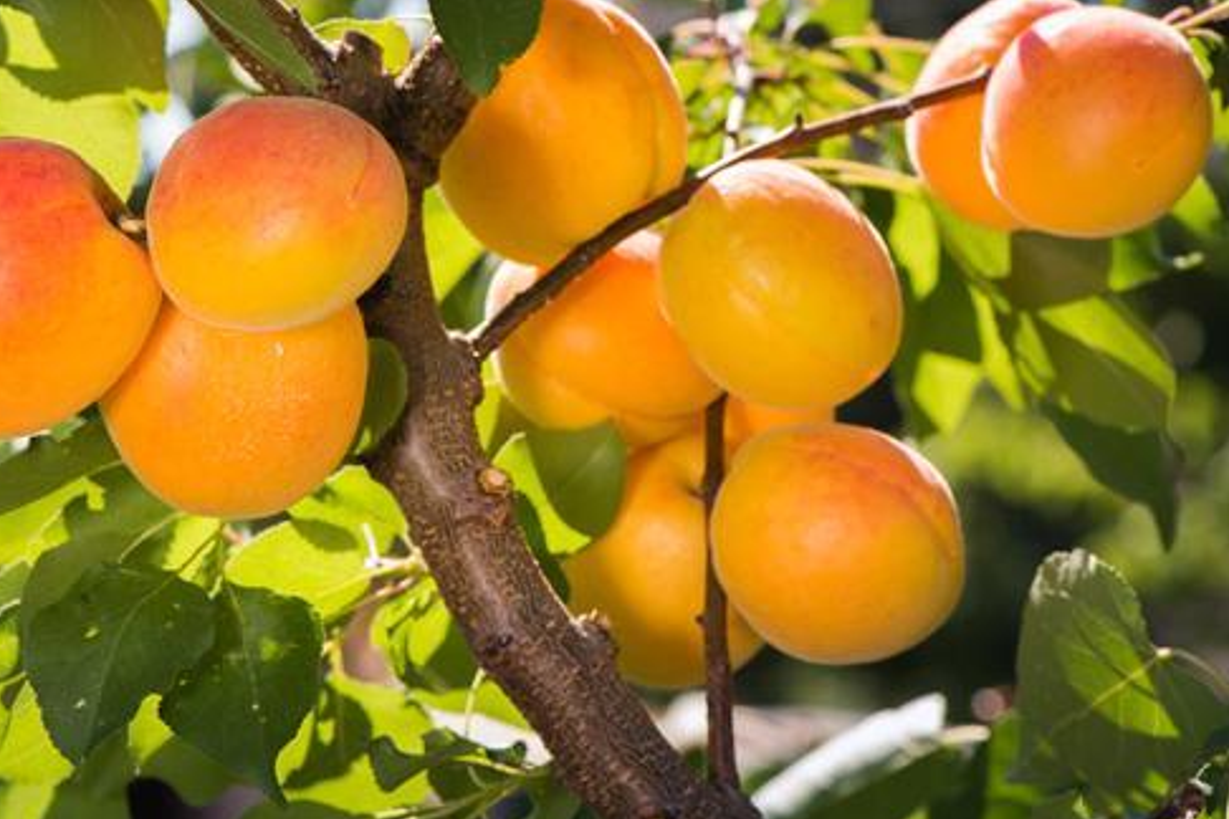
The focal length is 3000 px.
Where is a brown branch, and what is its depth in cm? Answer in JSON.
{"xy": [689, 188], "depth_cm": 57.9}
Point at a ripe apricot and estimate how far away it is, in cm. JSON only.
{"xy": [3, 289], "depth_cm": 50.0}
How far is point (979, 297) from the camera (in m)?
0.684
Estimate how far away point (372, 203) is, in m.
0.501
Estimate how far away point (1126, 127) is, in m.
0.567
